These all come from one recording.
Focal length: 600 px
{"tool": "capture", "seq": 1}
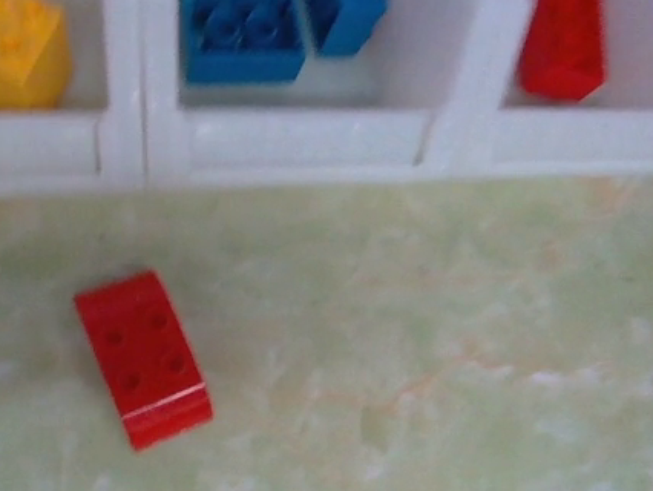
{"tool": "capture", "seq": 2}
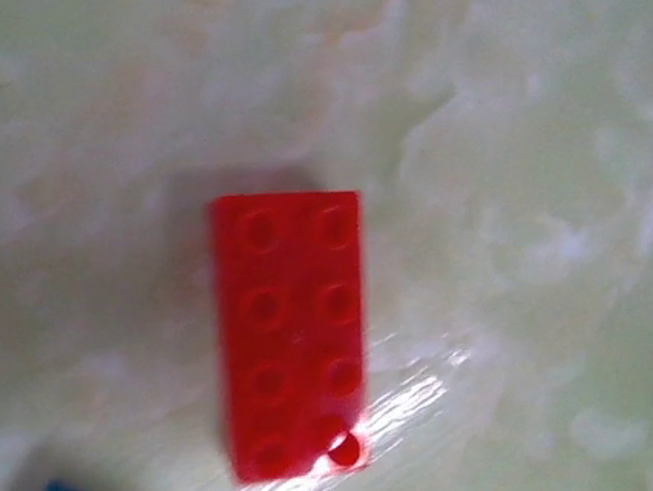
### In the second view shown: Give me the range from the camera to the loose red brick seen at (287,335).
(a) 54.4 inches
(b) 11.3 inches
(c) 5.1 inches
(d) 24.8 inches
(c) 5.1 inches

